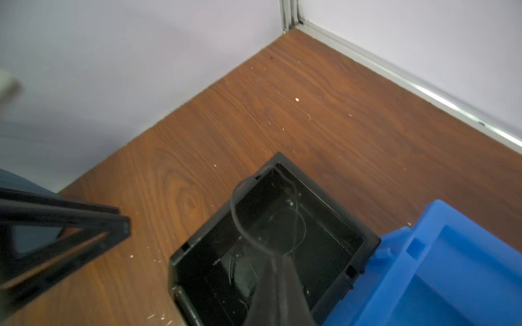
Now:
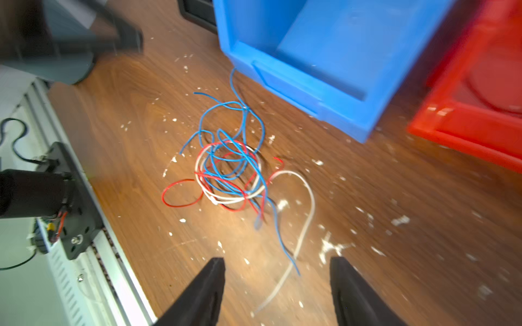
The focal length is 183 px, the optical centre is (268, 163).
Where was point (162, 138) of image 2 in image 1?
out of view
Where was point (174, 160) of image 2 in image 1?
out of view
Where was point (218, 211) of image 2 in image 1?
out of view
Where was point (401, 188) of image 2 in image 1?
out of view
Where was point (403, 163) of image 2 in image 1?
out of view
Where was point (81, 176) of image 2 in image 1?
out of view
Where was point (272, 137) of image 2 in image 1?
out of view
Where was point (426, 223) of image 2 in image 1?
out of view
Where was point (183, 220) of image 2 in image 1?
out of view
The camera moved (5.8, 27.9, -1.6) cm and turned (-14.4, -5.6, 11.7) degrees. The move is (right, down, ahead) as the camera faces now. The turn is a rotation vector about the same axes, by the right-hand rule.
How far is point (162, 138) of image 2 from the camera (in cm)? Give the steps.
In image 1: out of view, so can't triangulate
Depth by eye ≈ 25.9 cm
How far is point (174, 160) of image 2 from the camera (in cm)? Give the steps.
In image 1: out of view, so can't triangulate
Depth by eye ≈ 24.5 cm
